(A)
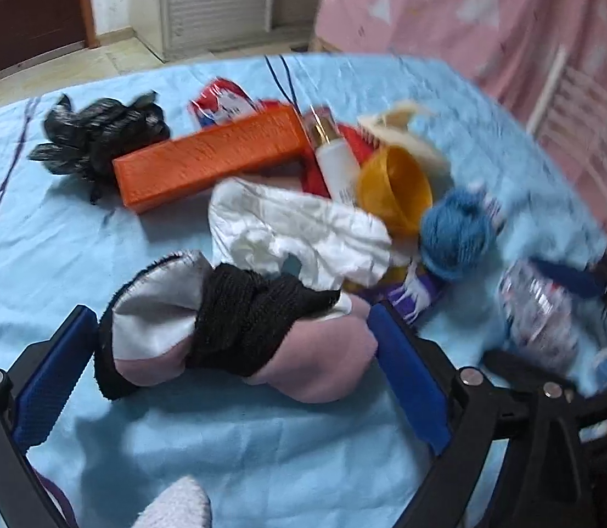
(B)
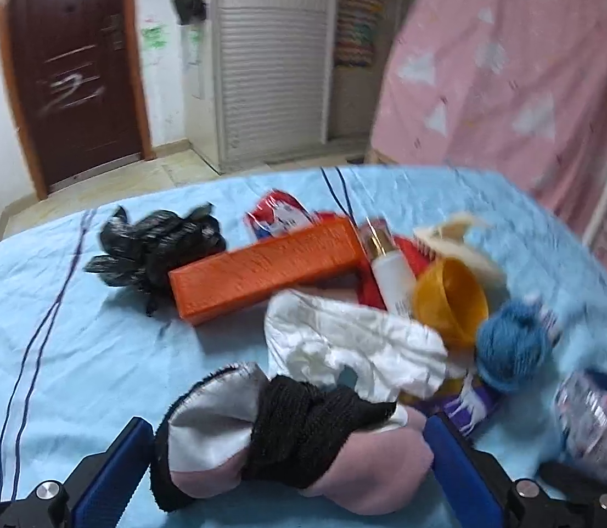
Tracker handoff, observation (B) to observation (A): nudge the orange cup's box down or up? Up
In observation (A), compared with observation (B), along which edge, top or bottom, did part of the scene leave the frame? Top
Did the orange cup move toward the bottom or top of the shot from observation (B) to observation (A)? Top
